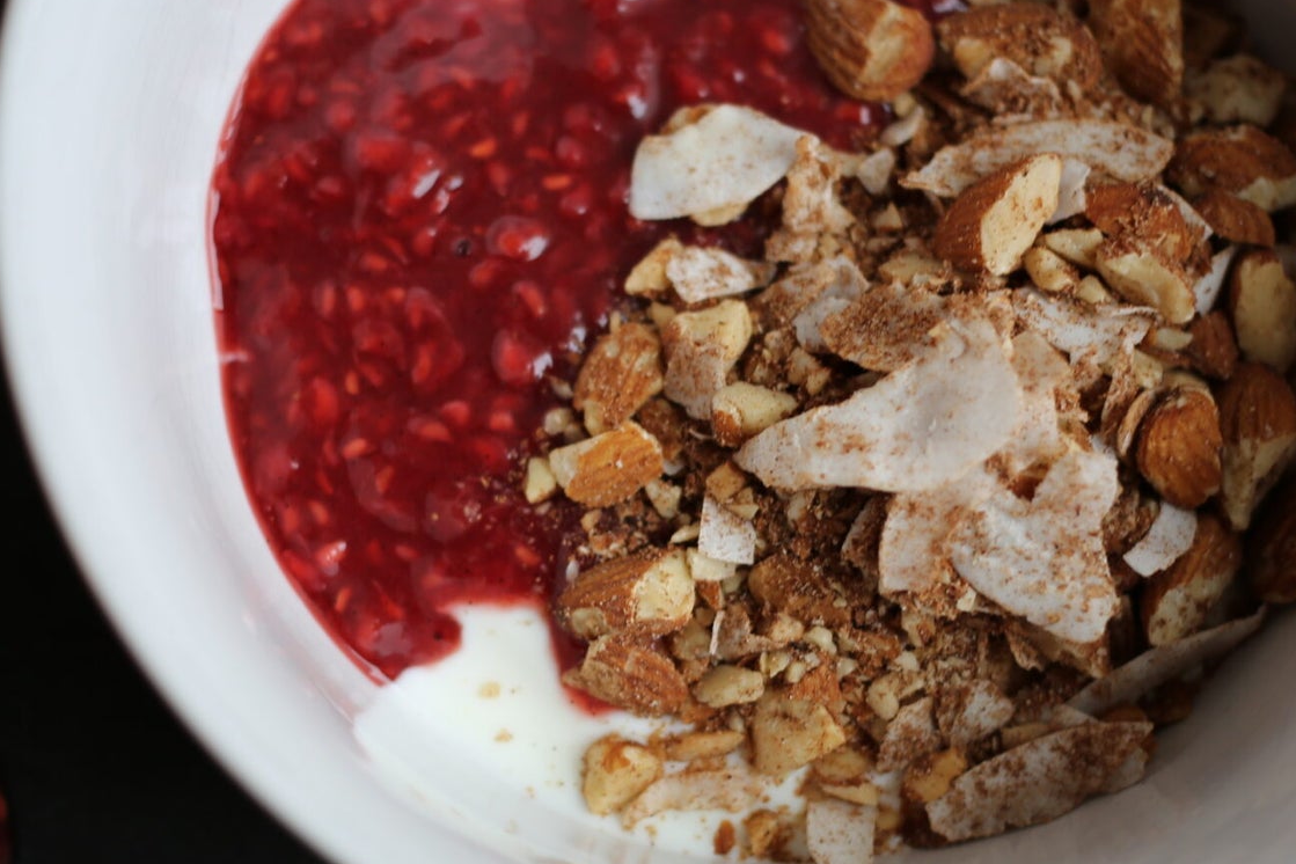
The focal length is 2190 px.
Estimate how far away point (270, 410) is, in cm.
21.1
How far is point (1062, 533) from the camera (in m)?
0.20
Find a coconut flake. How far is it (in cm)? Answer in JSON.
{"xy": [901, 422], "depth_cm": 19.6}
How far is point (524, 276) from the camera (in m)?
0.21
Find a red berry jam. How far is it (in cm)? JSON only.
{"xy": [519, 160], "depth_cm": 21.5}
